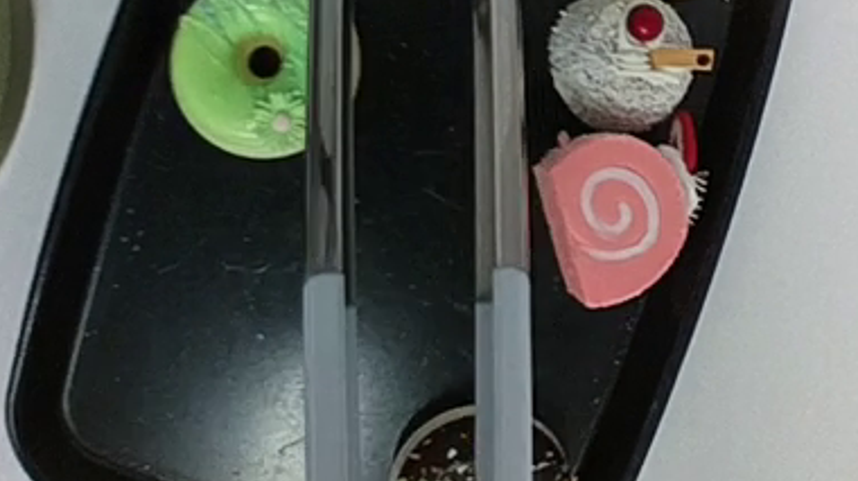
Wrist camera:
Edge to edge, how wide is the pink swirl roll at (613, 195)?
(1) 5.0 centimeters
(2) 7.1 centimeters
1
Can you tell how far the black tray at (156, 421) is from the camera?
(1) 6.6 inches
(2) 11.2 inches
2
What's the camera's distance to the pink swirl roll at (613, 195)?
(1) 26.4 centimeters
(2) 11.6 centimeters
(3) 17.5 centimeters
1
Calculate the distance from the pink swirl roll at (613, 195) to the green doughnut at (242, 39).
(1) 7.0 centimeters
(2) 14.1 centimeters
2
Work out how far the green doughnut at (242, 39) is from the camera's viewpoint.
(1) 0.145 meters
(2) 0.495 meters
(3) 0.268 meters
3
